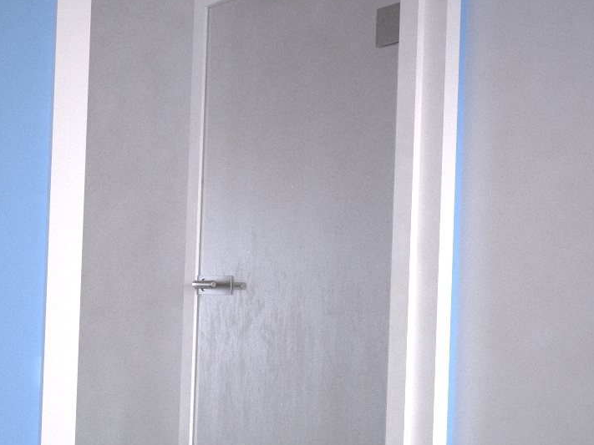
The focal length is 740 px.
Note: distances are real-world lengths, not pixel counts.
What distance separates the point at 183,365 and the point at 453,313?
1.01m

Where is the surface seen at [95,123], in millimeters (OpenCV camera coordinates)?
(-917, -448, 3489)

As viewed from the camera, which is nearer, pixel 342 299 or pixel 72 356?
pixel 72 356

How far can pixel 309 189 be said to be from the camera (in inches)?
84.1

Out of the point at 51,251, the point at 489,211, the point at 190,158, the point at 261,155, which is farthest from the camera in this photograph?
the point at 190,158

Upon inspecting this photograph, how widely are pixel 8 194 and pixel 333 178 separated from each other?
42.3 inches

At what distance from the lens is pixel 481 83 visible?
1.89m

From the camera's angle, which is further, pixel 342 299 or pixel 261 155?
pixel 261 155

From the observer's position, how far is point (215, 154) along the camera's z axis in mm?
2456

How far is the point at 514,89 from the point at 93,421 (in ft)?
7.83

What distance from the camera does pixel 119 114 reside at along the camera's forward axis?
3.33 metres

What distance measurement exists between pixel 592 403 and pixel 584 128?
61 centimetres

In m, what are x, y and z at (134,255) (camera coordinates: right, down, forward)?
(-0.68, 0.14, 3.13)

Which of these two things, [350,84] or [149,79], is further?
[149,79]

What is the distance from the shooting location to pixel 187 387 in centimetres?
243

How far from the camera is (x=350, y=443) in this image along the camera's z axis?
1.93 m

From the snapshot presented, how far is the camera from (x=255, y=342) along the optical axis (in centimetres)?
223

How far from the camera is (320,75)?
7.06ft

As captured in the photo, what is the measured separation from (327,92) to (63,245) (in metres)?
1.12

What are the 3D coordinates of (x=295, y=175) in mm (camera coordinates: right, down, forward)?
(-4, -135, 2184)

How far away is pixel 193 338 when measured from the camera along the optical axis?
2.43 metres

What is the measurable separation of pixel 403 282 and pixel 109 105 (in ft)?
6.58

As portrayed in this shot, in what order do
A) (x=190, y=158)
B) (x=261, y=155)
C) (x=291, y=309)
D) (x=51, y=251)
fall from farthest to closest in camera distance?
1. (x=190, y=158)
2. (x=261, y=155)
3. (x=291, y=309)
4. (x=51, y=251)
